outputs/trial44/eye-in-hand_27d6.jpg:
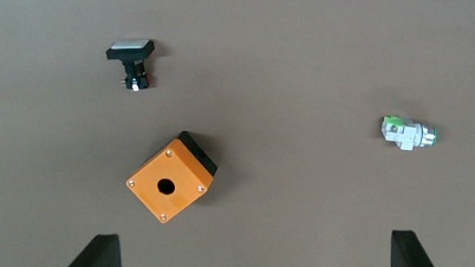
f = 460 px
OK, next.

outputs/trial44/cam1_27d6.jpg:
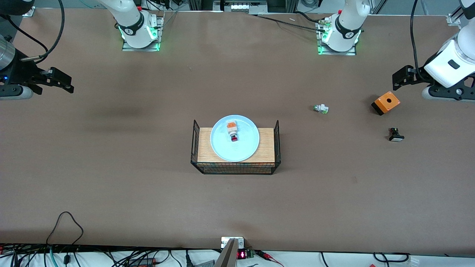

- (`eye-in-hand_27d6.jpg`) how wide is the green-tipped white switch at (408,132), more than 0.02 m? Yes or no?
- Yes.
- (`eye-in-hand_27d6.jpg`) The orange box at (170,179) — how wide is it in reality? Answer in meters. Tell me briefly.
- Best guess: 0.095 m.
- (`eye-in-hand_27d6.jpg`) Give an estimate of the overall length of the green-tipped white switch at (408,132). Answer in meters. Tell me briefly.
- Roughly 0.070 m at its longest.
